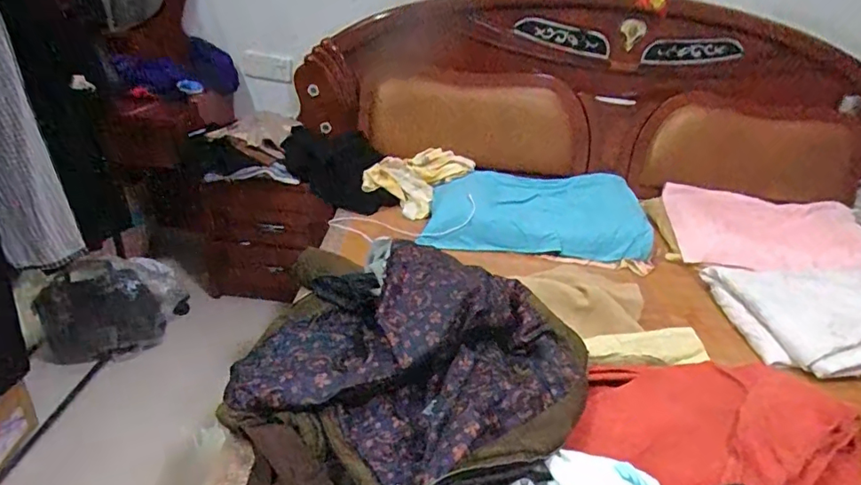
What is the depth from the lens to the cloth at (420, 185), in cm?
175.3
